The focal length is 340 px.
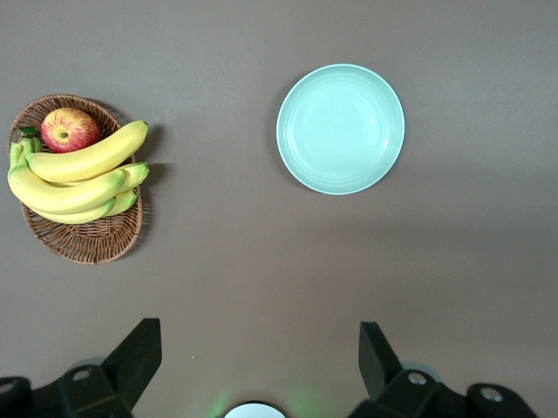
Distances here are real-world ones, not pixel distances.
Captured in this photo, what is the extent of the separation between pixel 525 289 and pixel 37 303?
2.992ft

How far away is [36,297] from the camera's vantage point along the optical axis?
636 mm

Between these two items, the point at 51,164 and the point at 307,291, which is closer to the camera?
the point at 51,164

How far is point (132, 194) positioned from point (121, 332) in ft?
0.968

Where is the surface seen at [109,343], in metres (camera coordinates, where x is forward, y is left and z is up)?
(0.659, 0.339, -0.258)

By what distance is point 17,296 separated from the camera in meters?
0.635

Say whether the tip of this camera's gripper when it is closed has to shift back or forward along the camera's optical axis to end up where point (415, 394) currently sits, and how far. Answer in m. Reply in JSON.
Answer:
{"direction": "back", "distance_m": 0.067}

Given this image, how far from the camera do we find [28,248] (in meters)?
0.610

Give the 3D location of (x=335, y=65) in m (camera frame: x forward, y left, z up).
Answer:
(0.500, -0.079, 0.219)

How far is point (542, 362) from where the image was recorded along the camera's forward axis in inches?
25.62

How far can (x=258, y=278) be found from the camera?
0.616 metres

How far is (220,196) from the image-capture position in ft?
1.900

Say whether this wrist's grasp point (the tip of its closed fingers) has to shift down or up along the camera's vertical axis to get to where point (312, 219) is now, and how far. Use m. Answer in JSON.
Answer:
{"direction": "up", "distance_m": 0.050}

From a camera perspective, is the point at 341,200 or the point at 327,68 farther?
the point at 341,200

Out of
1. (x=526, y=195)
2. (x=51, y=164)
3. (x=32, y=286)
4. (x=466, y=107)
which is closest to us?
(x=51, y=164)

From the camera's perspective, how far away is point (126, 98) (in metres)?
0.541

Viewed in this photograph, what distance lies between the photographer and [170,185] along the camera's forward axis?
0.576m

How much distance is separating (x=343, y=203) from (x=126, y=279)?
16.44 inches

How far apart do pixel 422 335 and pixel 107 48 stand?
2.426 ft

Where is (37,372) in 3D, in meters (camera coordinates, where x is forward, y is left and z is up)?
(0.679, 0.496, -0.324)

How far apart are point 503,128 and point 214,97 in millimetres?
470

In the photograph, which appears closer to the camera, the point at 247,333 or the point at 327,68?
the point at 327,68

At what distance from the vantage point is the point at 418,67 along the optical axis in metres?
0.521

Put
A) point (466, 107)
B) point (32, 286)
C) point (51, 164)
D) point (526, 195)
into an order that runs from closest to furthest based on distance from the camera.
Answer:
1. point (51, 164)
2. point (466, 107)
3. point (526, 195)
4. point (32, 286)

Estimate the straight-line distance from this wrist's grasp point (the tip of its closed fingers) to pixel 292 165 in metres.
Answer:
0.405

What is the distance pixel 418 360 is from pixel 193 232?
49.7cm

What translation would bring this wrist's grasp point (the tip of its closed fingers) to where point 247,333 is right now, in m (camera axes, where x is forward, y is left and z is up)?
(0.483, 0.056, -0.171)
